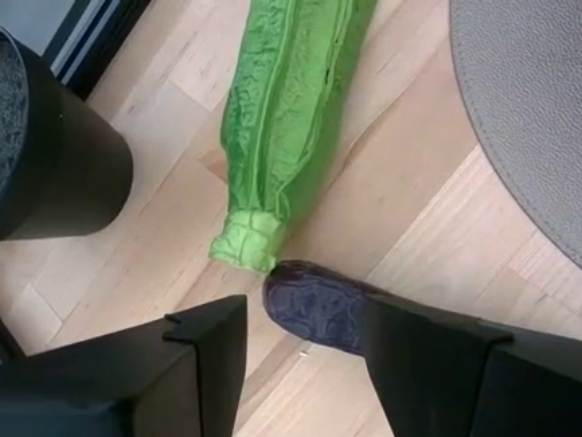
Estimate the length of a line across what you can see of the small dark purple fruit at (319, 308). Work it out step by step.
Real size ≈ 3.7 cm
Opposite edges: (306, 341), (334, 271)
Apparent size = √((334 - 306)² + (341 - 271)²) = 75 px
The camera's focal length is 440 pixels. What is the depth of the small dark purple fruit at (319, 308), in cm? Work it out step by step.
Depth = focal length · real size / apparent size = 440 · 3.7 / 75 = 21.7 cm
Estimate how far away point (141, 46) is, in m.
0.321
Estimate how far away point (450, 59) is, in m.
0.237
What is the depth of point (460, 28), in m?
0.238
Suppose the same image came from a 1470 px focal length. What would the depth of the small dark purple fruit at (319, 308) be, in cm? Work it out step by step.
Depth = focal length · real size / apparent size = 1470 · 3.7 / 75 = 72.5 cm
